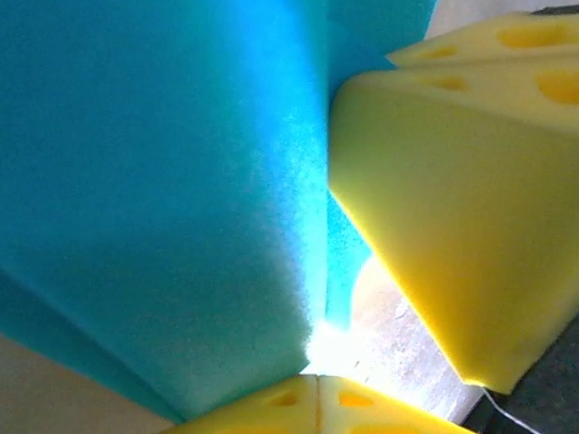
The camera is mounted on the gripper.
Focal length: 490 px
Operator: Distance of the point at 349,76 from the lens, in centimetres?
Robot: roughly 6.2 cm
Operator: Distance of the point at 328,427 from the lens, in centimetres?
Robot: roughly 7.0 cm
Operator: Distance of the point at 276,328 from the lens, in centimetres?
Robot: roughly 7.8 cm
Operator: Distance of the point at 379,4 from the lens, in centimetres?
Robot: roughly 6.5 cm
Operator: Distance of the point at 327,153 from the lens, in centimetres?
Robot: roughly 6.5 cm
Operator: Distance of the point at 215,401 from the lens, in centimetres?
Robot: roughly 7.6 cm
